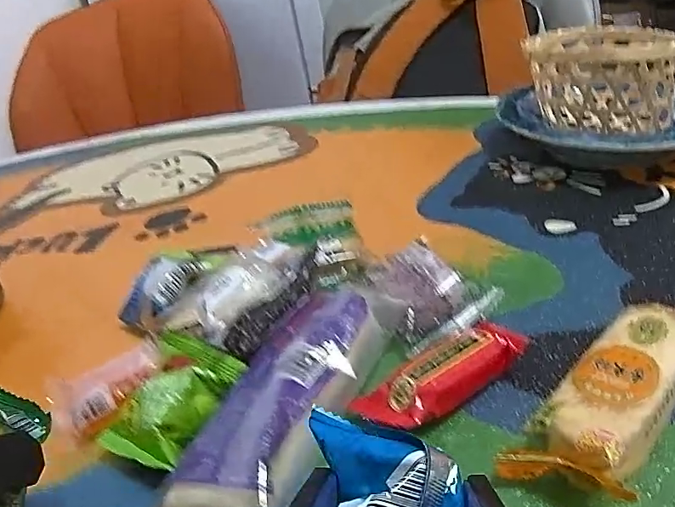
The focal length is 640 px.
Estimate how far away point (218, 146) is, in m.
0.54
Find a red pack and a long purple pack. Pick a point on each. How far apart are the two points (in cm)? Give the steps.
Red pack: at (439, 373), depth ≈ 23.6 cm
Long purple pack: at (278, 394), depth ≈ 22.0 cm
Gap in the image plane ≈ 5.8 cm
Depth gap = 23.6 - 22.0 = 1.6 cm
Total distance = sqrt(gap in the image plane^2 + depth gap^2) = sqrt(5.8^2 + 1.6^2) = 6.0 cm
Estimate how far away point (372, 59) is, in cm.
82.2
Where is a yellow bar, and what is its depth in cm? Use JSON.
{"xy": [622, 394], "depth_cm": 20.4}
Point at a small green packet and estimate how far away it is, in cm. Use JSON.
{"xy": [167, 411], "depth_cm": 23.0}
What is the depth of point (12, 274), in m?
0.41
